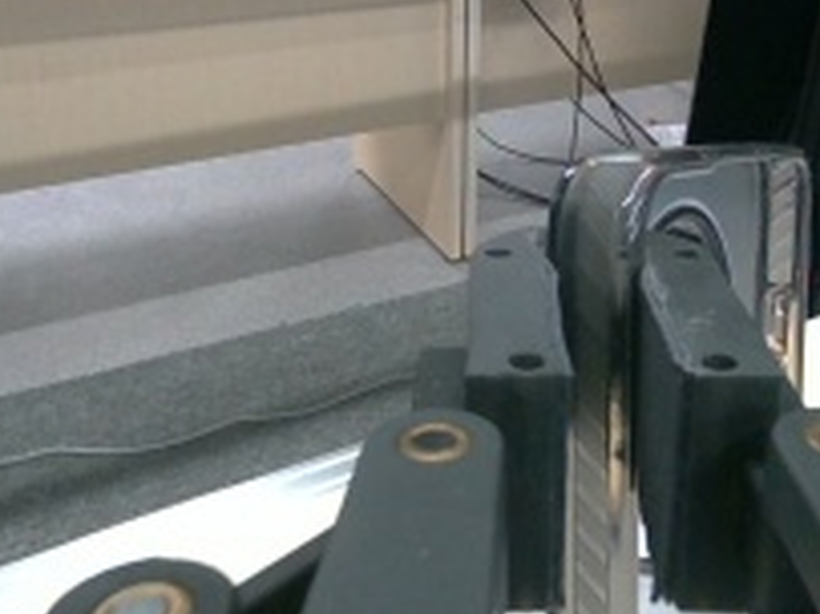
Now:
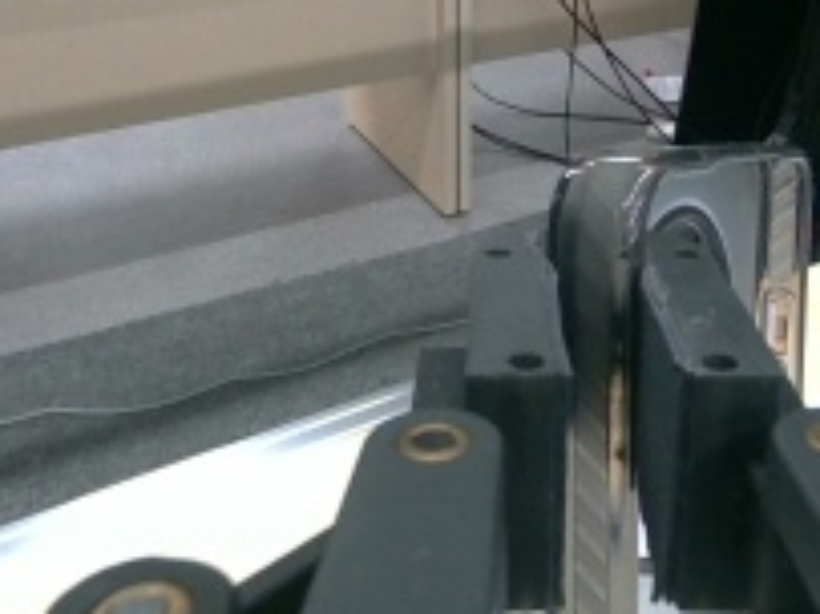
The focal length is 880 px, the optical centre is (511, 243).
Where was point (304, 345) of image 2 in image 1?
[309, 387]
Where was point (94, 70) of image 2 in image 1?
[111, 115]
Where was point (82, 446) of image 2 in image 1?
[87, 485]
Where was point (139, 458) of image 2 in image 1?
[142, 498]
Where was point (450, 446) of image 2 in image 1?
on the gripper
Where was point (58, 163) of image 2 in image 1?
[71, 203]
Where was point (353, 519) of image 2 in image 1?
on the gripper
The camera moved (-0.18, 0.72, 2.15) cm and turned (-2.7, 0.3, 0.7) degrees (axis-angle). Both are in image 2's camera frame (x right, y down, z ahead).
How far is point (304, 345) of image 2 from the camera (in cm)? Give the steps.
In image 1: (309, 387)
Lens distortion: small
Corrected for the turn = (309, 387) rotated by (2.7, -0.3, -0.7) degrees = (307, 347)
Shift in x = 307 - 304 = 3 px, too small to triangulate
Depth by eye ≈ 148.1 cm
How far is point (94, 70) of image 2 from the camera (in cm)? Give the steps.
In image 1: (111, 115)
Lens distortion: small
Corrected for the turn = (111, 115) rotated by (2.7, -0.3, -0.7) degrees = (100, 77)
Shift in y = 77 - 70 = 7 px, too small to triangulate
Depth by eye ≈ 136.4 cm
